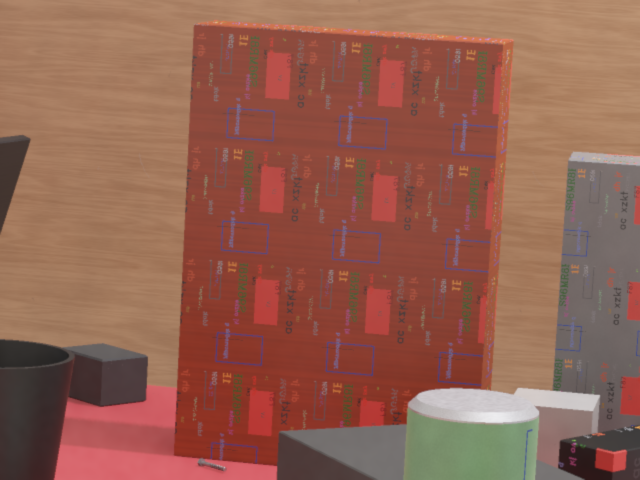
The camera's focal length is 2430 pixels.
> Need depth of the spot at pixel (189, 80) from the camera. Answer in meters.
2.04
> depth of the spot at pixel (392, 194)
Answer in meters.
1.55
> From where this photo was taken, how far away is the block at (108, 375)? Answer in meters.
1.74
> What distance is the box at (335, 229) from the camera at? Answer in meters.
1.56
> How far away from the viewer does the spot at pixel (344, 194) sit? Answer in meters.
1.56
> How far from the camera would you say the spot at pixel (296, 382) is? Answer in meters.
1.58
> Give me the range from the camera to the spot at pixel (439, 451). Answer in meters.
1.20
